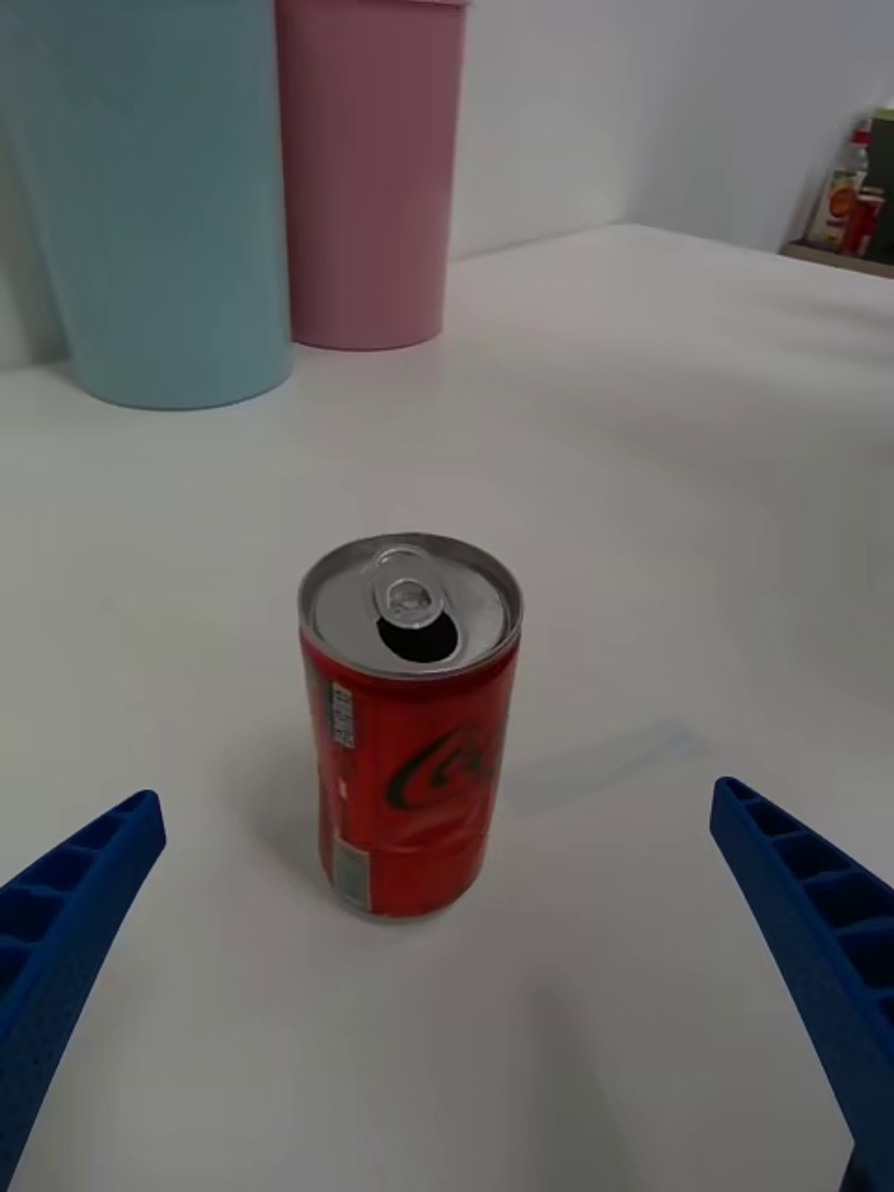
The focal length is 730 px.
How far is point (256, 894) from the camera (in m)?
0.22
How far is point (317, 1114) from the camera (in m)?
0.17
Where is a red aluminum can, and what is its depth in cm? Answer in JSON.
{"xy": [412, 727], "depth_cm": 16.0}
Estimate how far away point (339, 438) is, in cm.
45.9
